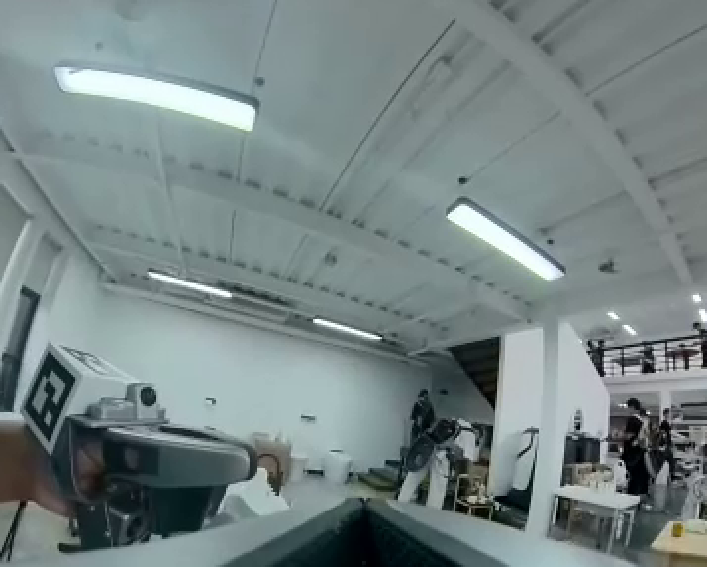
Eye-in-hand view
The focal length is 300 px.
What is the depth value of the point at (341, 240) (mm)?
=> 2589 mm.
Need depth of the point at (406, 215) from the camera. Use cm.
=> 241.3 cm.
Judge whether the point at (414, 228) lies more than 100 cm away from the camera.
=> Yes.
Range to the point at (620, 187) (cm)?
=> 154.4 cm.
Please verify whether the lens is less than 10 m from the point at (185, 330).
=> Yes.
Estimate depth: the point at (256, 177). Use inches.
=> 89.8 in.
